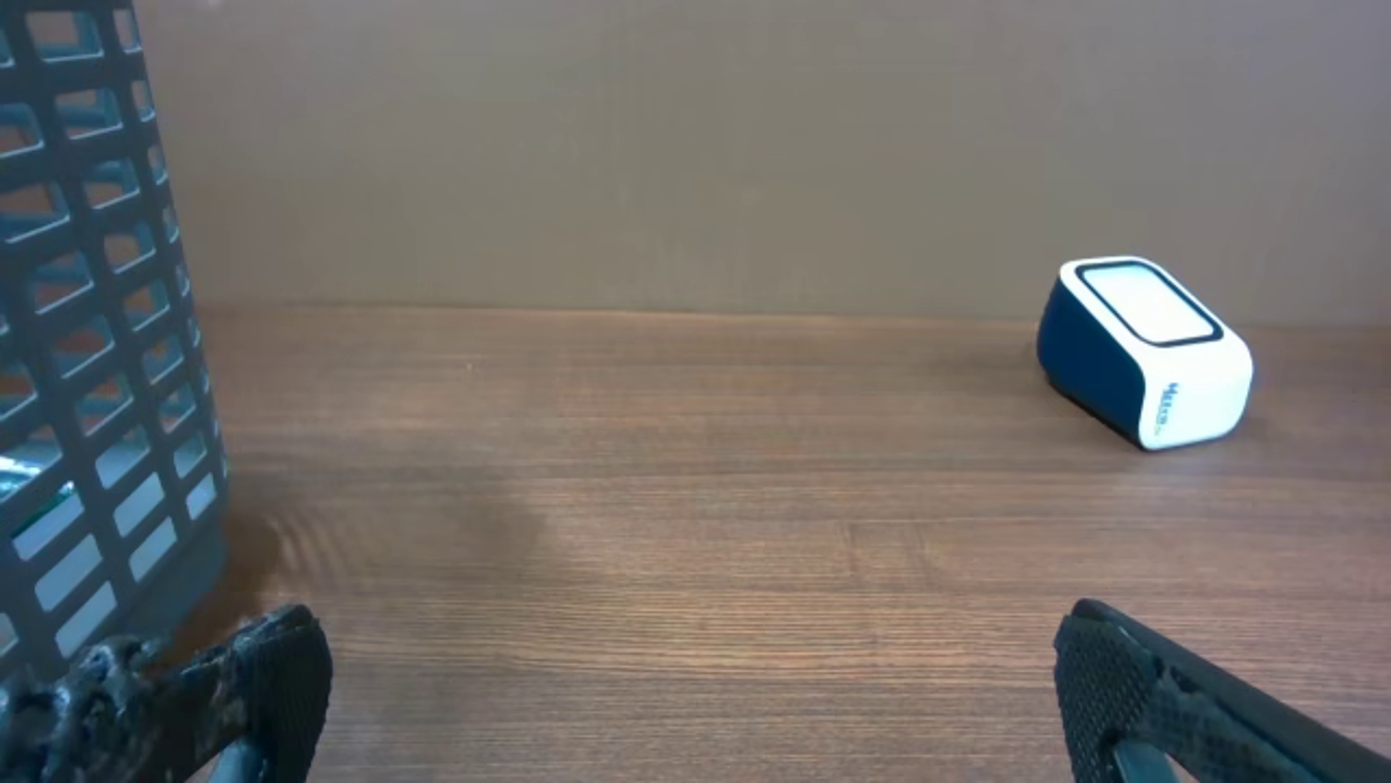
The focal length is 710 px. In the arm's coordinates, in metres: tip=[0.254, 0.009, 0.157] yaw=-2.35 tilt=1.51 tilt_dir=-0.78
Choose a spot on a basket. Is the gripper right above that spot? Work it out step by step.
Basket: at (114, 464)
Spot straight below the gripper: below the picture
Offset right in the picture ≈ -0.206 m
Offset up in the picture ≈ 0.138 m
Picture right, in the arm's axes = (cos(yaw), sin(yaw)) = (cos(-2.35), sin(-2.35)) = (-0.703, -0.711)
Picture up, in the arm's axes = (-sin(yaw), cos(yaw)) = (0.711, -0.703)
Move = offset right × picture right + offset up × picture up = -0.206 × (-0.703, -0.711) + 0.138 × (0.711, -0.703) = (0.243, 0.049) m
Goal = tip + move = (0.254, 0.009) + (0.243, 0.049) = (0.497, 0.058) m
Length of the move = √(0.243² + 0.049²) = 0.248 m
Lined up (within 0.02 m)? 0.248 ≥ 0.02, so no
